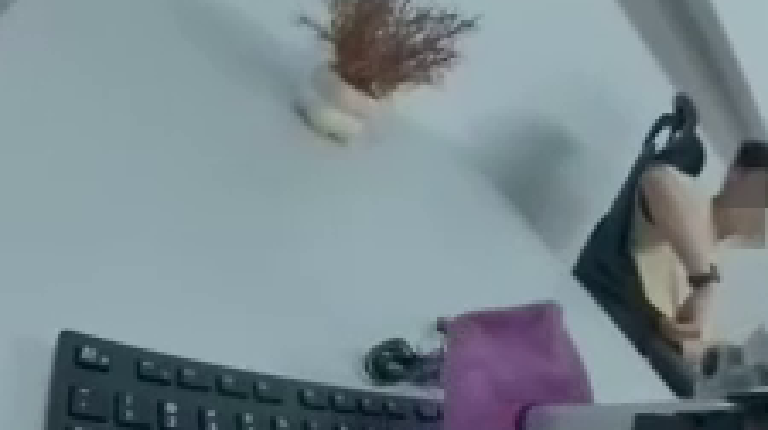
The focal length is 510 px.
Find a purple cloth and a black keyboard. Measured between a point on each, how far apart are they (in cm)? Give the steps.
Purple cloth: pixel (510, 360), depth ~ 27.9 cm
Black keyboard: pixel (145, 428), depth ~ 18.2 cm
Difference in the image plane ~ 15.8 cm
Depth difference = 27.9 - 18.2 = 9.7 cm
Distance = sqrt(difference in the image plane**2 + depth difference**2) = sqrt(15.8**2 + 9.7**2) = 18.5 cm
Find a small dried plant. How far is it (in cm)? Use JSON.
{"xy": [387, 46], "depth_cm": 68.0}
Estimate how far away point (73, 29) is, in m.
0.424
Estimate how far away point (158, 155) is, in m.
0.376
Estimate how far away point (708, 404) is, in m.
0.225
